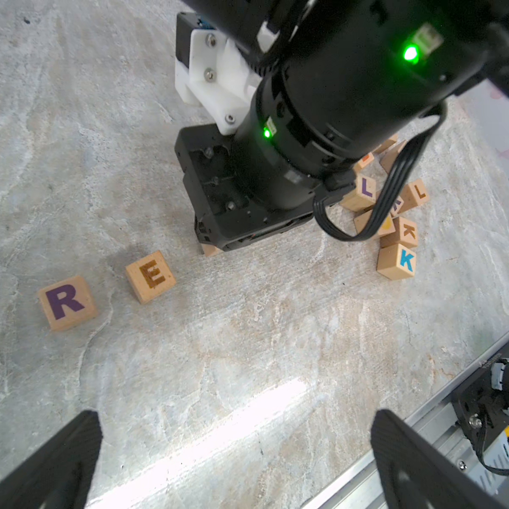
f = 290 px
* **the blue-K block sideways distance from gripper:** 186 mm right
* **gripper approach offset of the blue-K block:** 233 mm
